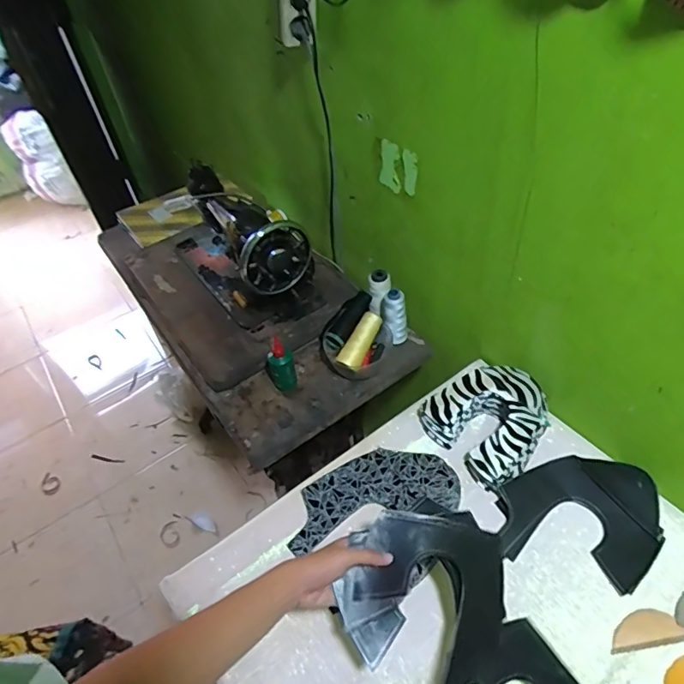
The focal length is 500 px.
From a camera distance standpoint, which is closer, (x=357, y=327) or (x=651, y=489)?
(x=651, y=489)

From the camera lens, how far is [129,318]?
6.937 ft

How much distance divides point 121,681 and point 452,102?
726 millimetres

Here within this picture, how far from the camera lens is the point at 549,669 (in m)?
0.546

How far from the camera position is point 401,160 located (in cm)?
81.3

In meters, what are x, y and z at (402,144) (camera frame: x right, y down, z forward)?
(0.096, -0.315, 0.803)

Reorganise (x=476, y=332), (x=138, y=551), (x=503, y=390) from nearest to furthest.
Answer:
(x=503, y=390) < (x=476, y=332) < (x=138, y=551)

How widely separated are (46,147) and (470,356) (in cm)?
244.1

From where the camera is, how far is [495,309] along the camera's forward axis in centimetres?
81.8

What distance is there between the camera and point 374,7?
0.687 metres

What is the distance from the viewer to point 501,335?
843mm

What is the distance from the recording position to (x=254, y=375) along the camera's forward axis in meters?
0.924

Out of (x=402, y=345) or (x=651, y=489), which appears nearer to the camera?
(x=651, y=489)

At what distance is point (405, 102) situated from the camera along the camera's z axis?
2.471ft

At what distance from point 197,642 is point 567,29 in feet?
2.184

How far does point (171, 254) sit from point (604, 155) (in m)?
0.952

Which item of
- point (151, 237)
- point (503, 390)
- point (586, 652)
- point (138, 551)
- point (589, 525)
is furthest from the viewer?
point (138, 551)

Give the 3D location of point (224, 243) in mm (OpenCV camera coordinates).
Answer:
(-270, -225, 1154)

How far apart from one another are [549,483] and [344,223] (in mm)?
637

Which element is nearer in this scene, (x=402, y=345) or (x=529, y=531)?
(x=529, y=531)

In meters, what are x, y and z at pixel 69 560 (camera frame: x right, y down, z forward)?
(-0.787, 0.630, 1.456)

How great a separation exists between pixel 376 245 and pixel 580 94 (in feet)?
1.763

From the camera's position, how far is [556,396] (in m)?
0.789
